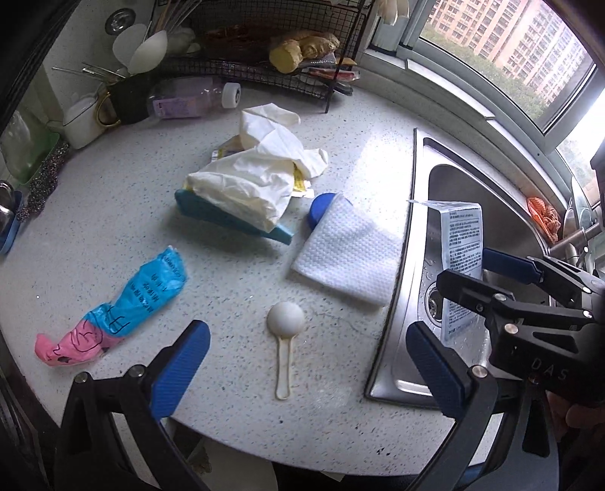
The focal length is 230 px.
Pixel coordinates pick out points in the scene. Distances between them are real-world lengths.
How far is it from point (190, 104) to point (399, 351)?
383 millimetres

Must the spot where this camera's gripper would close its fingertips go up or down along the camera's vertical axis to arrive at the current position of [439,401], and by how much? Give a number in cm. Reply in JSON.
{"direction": "down", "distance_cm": 2.5}

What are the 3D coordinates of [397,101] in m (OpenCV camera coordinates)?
(0.172, -0.286, 0.344)

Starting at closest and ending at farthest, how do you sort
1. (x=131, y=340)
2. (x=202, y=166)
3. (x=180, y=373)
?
(x=180, y=373) < (x=131, y=340) < (x=202, y=166)

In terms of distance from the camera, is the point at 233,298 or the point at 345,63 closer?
the point at 233,298

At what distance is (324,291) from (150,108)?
0.35 m

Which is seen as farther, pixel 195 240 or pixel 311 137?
pixel 311 137

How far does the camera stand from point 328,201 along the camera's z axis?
22.3cm

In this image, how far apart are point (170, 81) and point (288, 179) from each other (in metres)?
0.27

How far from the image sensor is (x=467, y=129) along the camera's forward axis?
32.4 centimetres

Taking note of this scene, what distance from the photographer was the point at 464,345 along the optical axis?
0.688 feet

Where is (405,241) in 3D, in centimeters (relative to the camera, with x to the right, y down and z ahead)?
(10.8, -1.2, 23.7)

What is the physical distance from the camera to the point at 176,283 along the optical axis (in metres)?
0.17

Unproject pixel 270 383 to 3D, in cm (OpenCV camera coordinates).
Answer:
(-2.9, 10.7, 16.6)

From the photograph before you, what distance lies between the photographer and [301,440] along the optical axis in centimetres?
15.0

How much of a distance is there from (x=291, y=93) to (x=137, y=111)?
24.1cm

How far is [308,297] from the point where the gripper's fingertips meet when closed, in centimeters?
6.7

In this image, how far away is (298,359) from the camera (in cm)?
17.7

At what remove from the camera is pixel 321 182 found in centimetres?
24.3

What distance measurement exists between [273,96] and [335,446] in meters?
0.44

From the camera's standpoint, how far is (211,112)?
0.27 metres

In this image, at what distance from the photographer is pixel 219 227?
20.9cm

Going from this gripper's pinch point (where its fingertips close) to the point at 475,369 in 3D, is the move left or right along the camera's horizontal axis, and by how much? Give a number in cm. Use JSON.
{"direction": "right", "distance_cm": 6.6}

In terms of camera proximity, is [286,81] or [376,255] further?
[286,81]

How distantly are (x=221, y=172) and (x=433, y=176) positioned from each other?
0.997 feet

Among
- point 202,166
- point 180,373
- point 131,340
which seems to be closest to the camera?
point 180,373

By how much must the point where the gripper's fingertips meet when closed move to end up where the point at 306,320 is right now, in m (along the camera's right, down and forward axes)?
(0.000, 0.023, 0.059)
